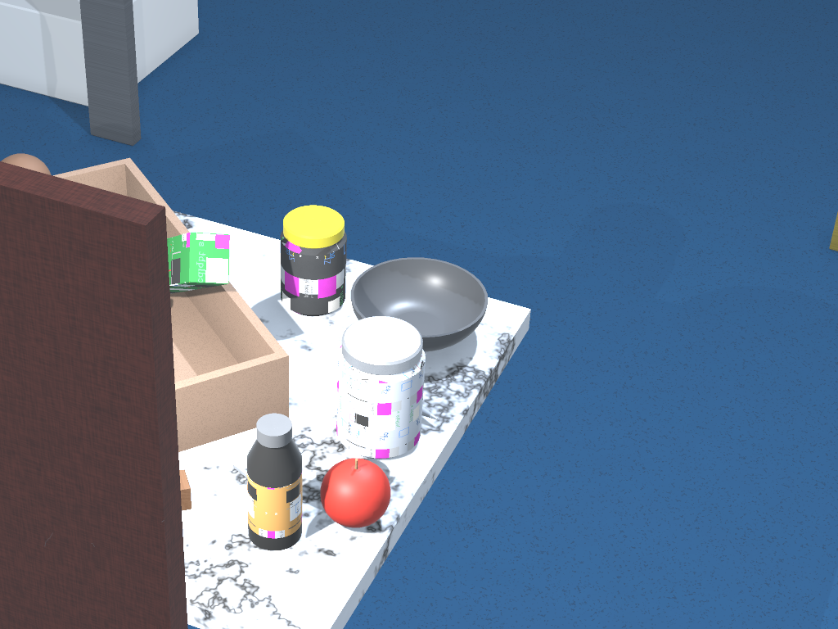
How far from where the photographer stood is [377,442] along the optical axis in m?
1.506

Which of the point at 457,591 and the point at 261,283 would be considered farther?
the point at 457,591

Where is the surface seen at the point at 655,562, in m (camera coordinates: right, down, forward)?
(0.378, 0.395, 2.600)

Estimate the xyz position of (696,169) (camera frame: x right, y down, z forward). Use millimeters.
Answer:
(615, -320, 3602)

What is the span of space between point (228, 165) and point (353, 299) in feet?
6.314

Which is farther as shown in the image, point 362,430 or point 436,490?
point 436,490

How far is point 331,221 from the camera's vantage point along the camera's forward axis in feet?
5.467

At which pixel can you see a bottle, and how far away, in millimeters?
(274, 485), 1376 millimeters

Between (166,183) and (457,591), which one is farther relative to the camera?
(166,183)

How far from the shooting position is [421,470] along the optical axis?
151.5 centimetres

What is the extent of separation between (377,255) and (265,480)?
6.279 ft

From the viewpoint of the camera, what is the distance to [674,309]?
3.168m

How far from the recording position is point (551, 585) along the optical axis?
2.548 m

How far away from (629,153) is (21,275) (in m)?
2.868

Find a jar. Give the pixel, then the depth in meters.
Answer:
(313, 260), 1.654 meters

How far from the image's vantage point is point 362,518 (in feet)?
4.660

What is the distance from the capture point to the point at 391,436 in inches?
59.21

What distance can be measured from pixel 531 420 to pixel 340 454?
1.374m

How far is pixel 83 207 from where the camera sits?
2.752ft
